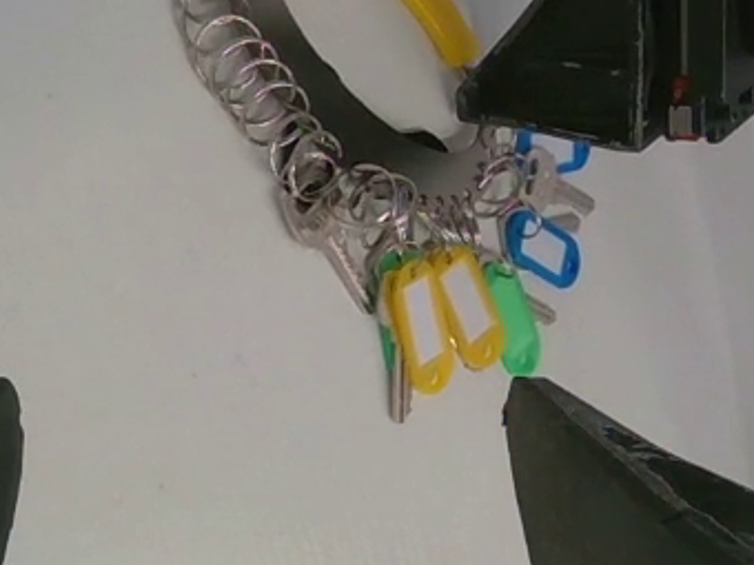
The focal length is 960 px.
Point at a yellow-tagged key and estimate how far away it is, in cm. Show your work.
Location: (473, 324)
Opposite edges: (445, 252), (490, 364)
Size in pixels = √((490 - 445)² + (364 - 252)²) = 121 px
Actual size ≈ 4.7 cm
Distance from the camera = focal length · actual size / size in pixels = 960 · 4.7 / 121 = 37.3 cm
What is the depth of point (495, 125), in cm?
34.4
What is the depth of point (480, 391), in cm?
35.9
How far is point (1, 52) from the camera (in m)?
0.249
